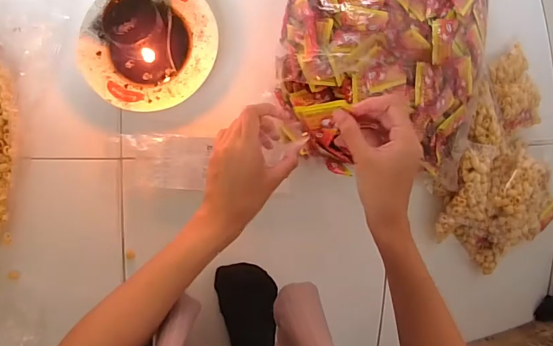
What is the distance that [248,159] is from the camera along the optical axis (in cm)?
39.6

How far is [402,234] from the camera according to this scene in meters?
0.342

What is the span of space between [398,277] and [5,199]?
1.671ft

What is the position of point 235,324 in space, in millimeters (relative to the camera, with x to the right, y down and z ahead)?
(-52, 218, 568)

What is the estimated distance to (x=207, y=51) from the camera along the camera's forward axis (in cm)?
54.5

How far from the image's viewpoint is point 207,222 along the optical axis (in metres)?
0.394

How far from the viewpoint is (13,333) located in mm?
529

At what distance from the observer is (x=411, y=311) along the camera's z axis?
34.4 centimetres

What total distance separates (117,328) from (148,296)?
43mm

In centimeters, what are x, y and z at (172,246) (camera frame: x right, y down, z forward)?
(-9.5, 7.1, 37.7)

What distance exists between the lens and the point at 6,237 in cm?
50.0

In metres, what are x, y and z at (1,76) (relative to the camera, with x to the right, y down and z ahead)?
(-0.392, -0.134, 0.486)

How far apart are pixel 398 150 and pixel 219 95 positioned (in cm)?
33.1

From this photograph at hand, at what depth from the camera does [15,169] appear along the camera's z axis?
50.0 cm

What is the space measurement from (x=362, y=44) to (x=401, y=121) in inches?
8.48

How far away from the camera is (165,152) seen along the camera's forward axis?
539mm
